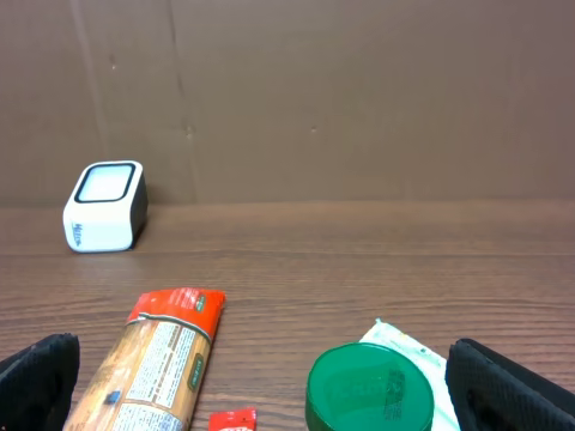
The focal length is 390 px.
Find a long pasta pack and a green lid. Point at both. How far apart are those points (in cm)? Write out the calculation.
Long pasta pack: pixel (139, 399), depth ~ 26.0 cm
Green lid: pixel (368, 388), depth ~ 19.7 cm
Offset across the image ~ 14.1 cm
Depth offset = 26.0 - 19.7 = 6.3 cm
Distance = sqrt(offset across the image**2 + depth offset**2) = sqrt(14.1**2 + 6.3**2) = 15.4 cm
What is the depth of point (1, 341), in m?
0.372
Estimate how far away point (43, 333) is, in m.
0.379
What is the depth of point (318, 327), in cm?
36.5
